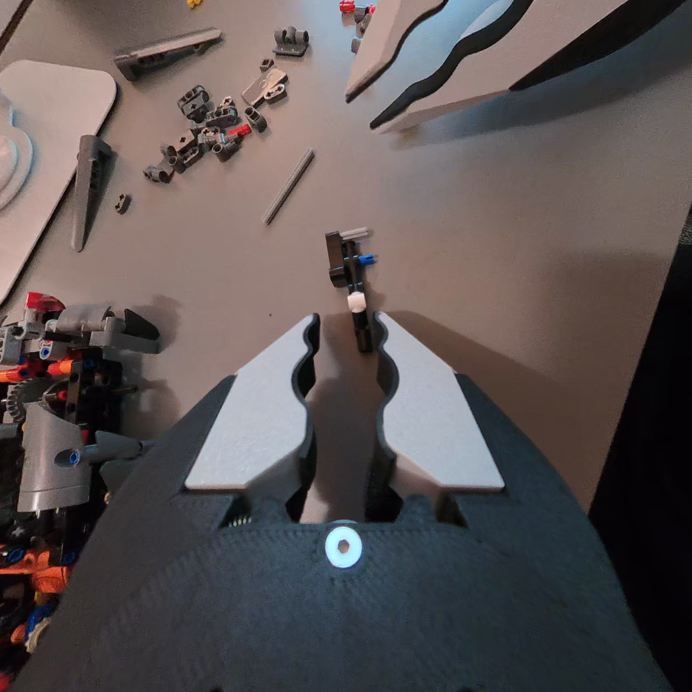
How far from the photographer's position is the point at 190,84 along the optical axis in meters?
0.223

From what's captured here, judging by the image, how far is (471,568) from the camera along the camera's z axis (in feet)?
0.153

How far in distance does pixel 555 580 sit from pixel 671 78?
0.763 feet

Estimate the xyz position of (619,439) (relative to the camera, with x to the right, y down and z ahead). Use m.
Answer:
(0.115, 0.039, 0.122)

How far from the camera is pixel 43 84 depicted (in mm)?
261

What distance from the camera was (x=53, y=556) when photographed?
0.140 m

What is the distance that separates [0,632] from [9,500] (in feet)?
0.181

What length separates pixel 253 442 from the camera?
0.072m

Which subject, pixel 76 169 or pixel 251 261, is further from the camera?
pixel 76 169

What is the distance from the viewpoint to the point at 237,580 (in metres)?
0.045

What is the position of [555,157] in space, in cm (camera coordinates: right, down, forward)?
(10.8, -9.7, 14.9)

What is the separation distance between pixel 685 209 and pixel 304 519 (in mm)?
229

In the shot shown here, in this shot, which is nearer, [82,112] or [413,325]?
[413,325]

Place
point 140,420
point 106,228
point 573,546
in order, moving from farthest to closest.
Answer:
point 106,228 → point 140,420 → point 573,546

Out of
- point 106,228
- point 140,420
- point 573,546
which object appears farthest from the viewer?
point 106,228

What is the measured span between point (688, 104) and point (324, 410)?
0.231 metres

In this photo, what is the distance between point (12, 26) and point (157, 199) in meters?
0.324

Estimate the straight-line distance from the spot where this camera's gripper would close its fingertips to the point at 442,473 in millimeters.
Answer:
100

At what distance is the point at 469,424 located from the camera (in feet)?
0.250

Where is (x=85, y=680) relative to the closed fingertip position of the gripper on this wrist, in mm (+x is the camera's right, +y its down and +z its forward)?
(-33, 58, -115)

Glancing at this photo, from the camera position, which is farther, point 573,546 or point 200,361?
point 200,361

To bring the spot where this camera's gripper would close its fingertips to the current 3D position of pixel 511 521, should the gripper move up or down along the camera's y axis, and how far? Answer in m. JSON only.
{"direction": "down", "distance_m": 0.049}

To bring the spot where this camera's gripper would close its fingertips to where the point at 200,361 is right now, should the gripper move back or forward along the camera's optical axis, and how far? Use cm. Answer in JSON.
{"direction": "forward", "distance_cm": 2.3}

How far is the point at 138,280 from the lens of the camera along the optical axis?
19.7 centimetres

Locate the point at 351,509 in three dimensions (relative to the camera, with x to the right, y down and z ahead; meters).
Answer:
(0.003, 0.079, 0.140)

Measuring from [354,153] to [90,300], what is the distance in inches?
8.07

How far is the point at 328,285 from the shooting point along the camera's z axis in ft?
0.542
